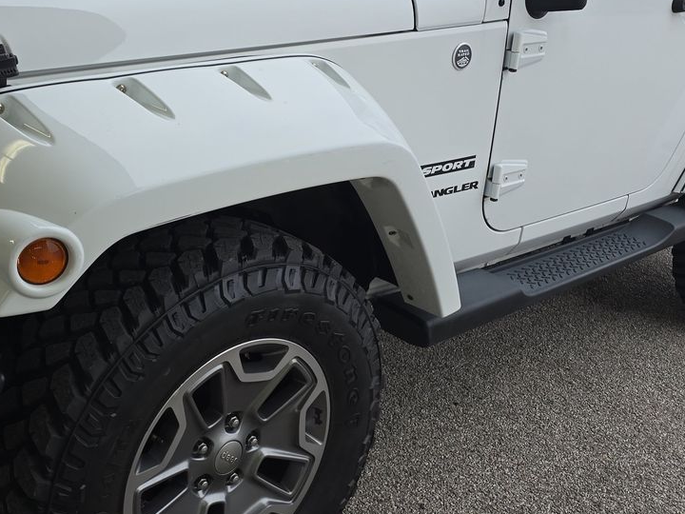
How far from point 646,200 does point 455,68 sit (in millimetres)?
1195

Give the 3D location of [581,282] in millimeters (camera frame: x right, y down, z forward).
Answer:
(670, 69, 3016)

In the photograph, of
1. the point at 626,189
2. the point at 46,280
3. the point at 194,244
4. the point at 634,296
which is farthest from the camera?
the point at 634,296

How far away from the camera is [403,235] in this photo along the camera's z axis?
2.33 metres

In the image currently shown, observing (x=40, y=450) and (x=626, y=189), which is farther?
(x=626, y=189)

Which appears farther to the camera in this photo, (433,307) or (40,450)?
(433,307)

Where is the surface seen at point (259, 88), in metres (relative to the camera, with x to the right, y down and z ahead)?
(-0.16, -0.33, 2.05)

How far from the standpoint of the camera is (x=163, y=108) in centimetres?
190

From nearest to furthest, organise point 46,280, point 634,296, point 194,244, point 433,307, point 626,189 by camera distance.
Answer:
point 46,280 → point 194,244 → point 433,307 → point 626,189 → point 634,296

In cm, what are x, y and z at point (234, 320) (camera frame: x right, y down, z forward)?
(-20, 12, 202)

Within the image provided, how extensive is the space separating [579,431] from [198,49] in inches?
72.1

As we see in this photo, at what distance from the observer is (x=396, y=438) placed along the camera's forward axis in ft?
10.3

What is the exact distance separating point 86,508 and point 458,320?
1047 mm

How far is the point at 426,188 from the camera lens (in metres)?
2.26

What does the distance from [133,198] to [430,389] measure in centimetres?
188

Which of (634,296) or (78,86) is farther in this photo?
(634,296)

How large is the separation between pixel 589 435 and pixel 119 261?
71.3 inches

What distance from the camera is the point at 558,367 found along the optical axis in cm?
366

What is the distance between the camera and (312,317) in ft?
7.12

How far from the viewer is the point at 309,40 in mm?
2223

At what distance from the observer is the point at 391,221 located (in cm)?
230

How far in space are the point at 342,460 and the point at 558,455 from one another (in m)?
0.99

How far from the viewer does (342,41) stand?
2.27m
